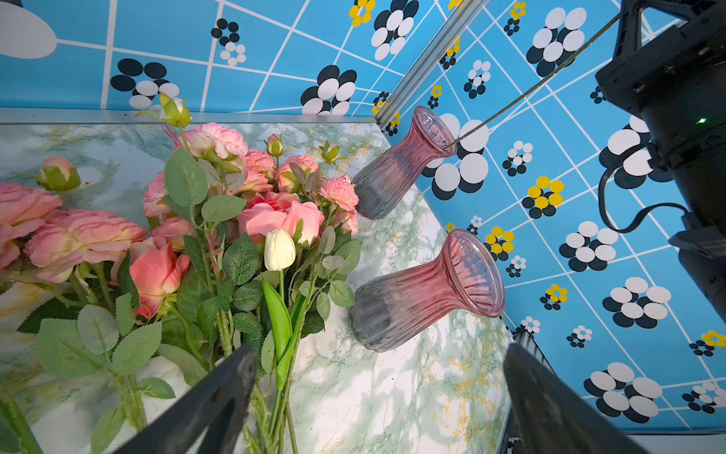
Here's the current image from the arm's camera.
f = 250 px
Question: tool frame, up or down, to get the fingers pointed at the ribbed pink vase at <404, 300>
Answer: down

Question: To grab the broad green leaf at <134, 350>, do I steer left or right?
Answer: left

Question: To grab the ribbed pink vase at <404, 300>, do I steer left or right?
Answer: right

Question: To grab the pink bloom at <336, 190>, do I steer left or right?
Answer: left

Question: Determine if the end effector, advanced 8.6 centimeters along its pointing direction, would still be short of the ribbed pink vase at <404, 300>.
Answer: Yes

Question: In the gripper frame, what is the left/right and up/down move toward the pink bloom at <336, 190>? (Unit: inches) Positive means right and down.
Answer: [-2.3, 2.2]

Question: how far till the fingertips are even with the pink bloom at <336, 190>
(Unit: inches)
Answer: 11.8

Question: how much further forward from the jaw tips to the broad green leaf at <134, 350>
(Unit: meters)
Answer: 0.088

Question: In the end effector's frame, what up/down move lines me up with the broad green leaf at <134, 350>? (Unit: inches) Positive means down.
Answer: 4.6

